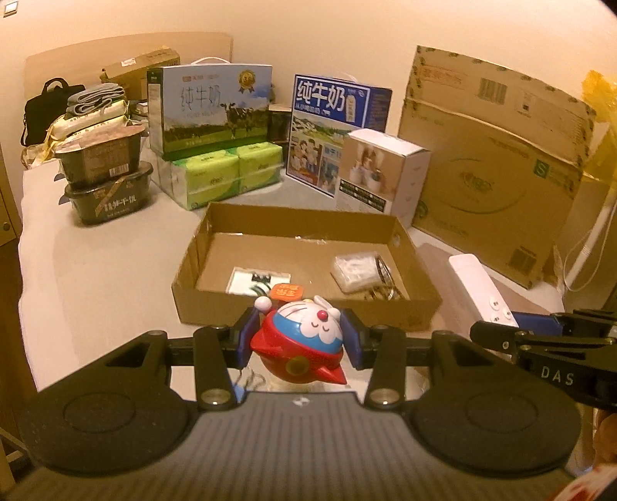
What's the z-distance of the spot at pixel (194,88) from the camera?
48.6 cm
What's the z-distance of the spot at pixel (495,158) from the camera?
42.5 cm
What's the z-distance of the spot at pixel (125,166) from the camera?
48.3 cm
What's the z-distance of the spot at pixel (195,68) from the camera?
46.3 cm
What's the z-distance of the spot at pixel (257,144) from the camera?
66.4 cm
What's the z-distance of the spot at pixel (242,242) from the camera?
48.5 cm
